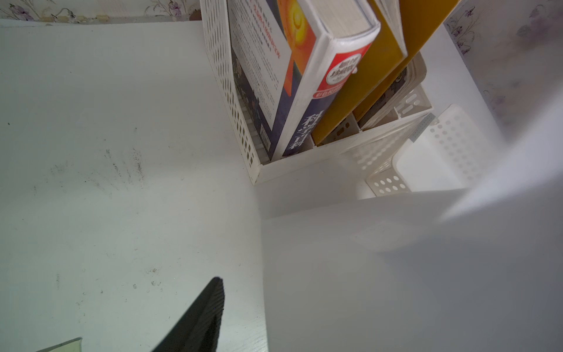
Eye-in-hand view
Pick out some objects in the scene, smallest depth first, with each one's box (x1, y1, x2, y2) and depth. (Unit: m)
- thick hardcover book: [227, 0, 380, 161], 0.139 m
- yellow folder: [312, 0, 459, 145], 0.148 m
- white plastic basket: [201, 0, 420, 184], 0.249 m
- white plastic basket: [366, 104, 499, 196], 0.408 m

